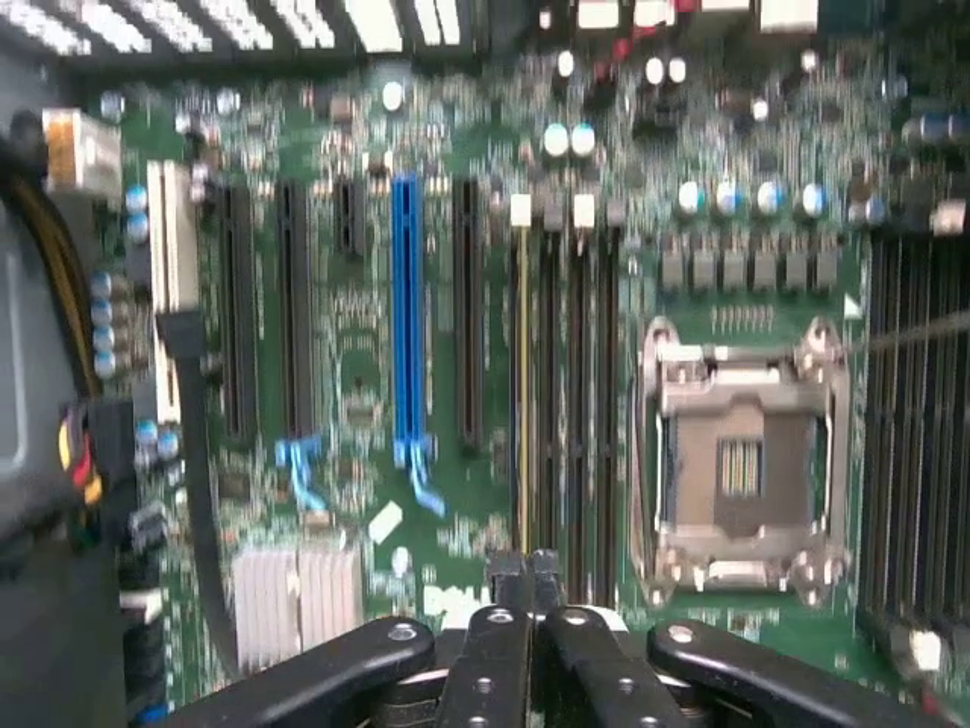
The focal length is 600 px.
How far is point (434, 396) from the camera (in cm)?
21.4
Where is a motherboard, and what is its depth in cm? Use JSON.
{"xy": [534, 302], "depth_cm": 20.8}
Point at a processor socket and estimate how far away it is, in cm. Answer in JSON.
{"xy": [749, 423], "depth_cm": 20.7}
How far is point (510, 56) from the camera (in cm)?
20.5
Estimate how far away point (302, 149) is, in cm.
21.0
